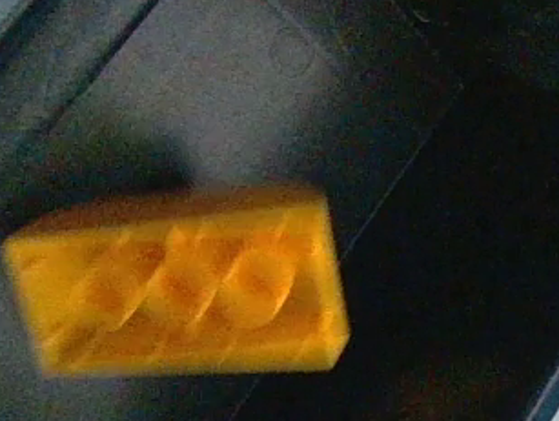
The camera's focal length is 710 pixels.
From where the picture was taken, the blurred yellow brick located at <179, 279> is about 13.5 centimeters away.
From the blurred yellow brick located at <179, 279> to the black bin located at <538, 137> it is 9.4 centimeters.
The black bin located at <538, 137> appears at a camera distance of 16.9 centimeters.
